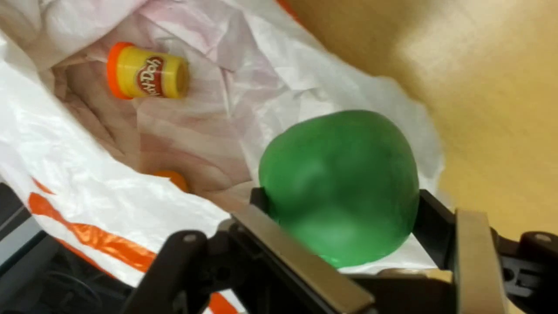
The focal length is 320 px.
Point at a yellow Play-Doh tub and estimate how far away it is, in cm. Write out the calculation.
Position in the image: (171, 72)
Endpoints: (148, 50), (148, 97)
Span in the image = 97 - 50 = 47 px
Real span ≈ 4.0 cm
Distance = focal length * real span / span in the image = 320 * 4.0 / 47 = 27.2 cm
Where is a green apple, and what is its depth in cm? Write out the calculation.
Position in the image: (340, 174)
Endpoints: (323, 115), (360, 264)
Span in the image = sqrt((360 - 323)^2 + (264 - 115)^2) = 154 px
Real span ≈ 7.0 cm
Distance = focal length * real span / span in the image = 320 * 7.0 / 154 = 14.5 cm
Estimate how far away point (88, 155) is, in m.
0.220
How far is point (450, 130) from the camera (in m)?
0.280
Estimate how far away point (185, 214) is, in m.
0.244
